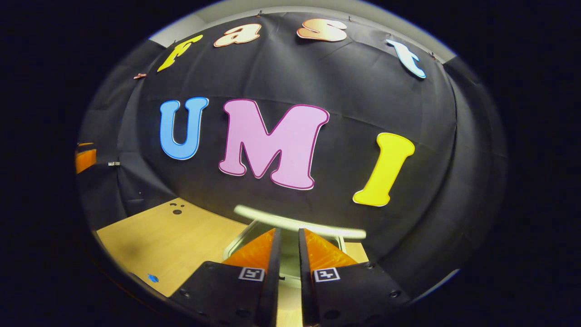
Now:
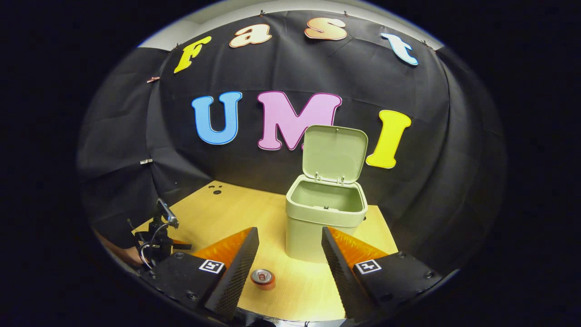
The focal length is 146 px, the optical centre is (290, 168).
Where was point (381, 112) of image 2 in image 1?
[380, 136]
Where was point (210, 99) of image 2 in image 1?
[177, 104]
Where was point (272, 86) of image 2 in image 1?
[243, 93]
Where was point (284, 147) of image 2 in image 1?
[249, 174]
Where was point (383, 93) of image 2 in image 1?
[382, 110]
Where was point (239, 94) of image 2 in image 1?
[206, 101]
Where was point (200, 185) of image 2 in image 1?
[162, 200]
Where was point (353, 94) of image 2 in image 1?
[345, 109]
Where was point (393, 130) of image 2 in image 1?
[392, 159]
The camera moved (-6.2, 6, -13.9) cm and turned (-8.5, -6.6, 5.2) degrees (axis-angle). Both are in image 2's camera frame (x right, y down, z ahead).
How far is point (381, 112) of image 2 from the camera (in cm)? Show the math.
Same point in image 1: (380, 136)
Lens distortion: too large to triangulate
Depth: about 47.0 cm
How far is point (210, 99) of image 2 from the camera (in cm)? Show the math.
Same point in image 1: (177, 104)
Lens distortion: too large to triangulate
Depth: about 56.4 cm
